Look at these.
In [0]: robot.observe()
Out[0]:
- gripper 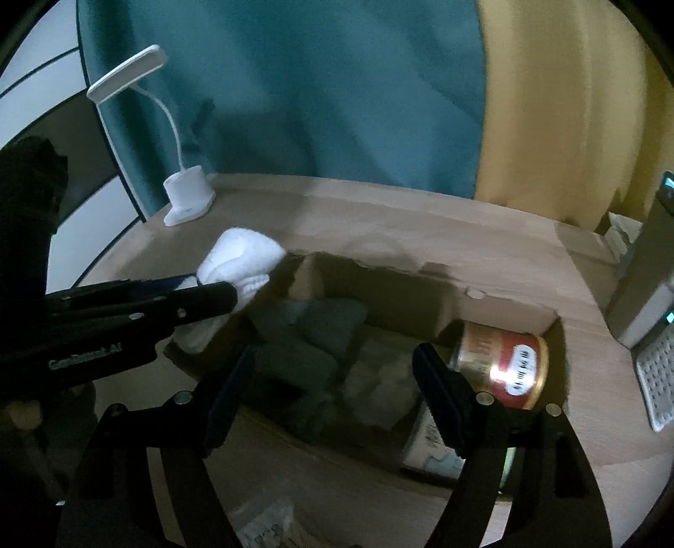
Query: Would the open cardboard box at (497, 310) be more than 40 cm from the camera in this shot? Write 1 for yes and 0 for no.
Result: 0
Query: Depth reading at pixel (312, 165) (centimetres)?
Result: 44.8 cm
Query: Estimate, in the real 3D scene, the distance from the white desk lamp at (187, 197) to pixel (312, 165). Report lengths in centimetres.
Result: 24.7 cm
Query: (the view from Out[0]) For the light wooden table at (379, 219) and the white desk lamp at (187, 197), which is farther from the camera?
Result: The white desk lamp
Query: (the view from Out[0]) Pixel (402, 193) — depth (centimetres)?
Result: 38.8 cm
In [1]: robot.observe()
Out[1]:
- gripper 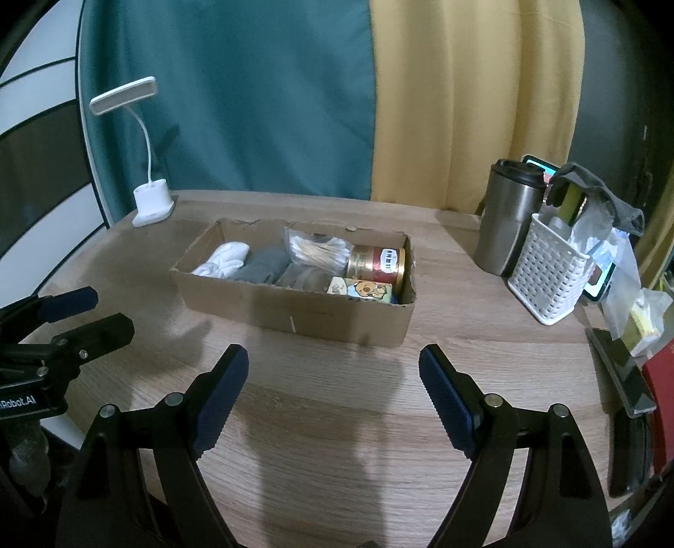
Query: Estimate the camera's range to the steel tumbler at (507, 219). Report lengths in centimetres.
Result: 28.8 cm
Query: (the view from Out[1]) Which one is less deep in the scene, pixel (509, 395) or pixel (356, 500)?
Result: Pixel (356, 500)
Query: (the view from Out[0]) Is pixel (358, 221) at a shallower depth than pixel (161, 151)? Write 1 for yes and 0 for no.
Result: 1
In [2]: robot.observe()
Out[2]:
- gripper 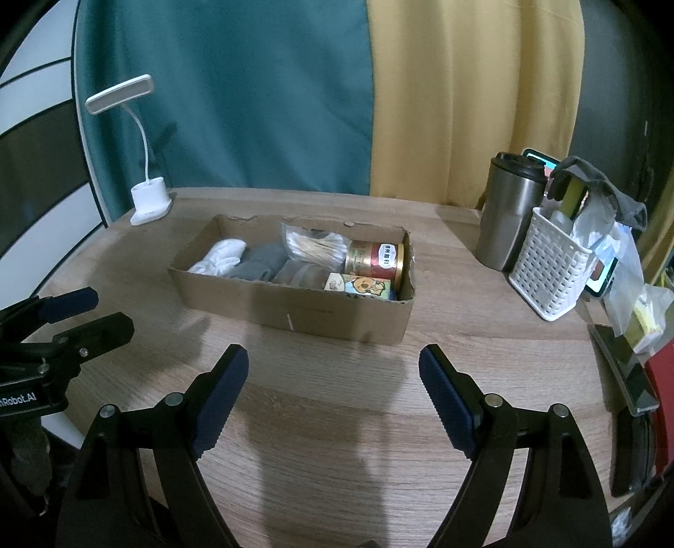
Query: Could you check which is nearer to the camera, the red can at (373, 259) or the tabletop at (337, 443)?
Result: The tabletop
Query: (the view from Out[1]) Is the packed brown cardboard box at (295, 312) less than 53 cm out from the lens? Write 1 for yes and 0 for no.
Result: 1
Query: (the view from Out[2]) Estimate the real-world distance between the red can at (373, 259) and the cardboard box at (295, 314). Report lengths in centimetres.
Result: 9.8 cm
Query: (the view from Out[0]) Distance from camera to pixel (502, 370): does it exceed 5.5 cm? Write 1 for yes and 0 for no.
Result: 1
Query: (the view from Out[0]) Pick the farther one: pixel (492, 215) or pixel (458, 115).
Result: Pixel (492, 215)
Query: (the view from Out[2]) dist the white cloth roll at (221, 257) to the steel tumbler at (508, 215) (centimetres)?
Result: 37.1 cm
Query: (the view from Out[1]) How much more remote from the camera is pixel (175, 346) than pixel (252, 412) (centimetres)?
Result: 4.9 cm
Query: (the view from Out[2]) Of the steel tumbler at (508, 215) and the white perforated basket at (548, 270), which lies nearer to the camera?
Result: The white perforated basket
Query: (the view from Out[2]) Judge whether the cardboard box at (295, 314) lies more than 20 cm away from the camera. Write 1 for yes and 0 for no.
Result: 1
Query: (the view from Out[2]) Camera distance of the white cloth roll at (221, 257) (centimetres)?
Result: 29.2 cm
